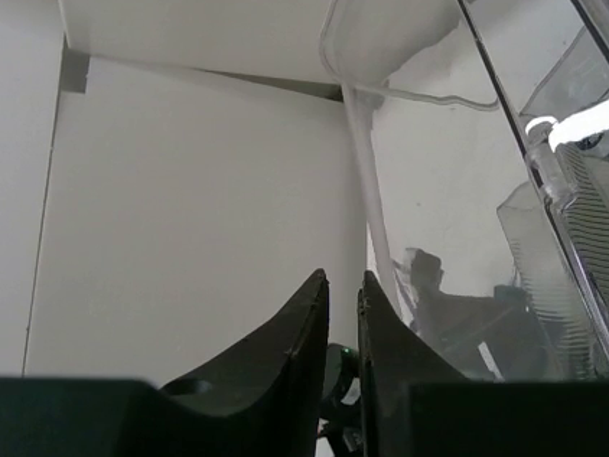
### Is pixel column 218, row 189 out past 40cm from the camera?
yes

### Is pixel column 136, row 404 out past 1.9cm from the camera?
yes

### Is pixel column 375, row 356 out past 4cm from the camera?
yes

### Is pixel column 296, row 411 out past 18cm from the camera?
no

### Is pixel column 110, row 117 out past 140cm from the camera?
no

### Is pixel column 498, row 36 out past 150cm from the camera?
no

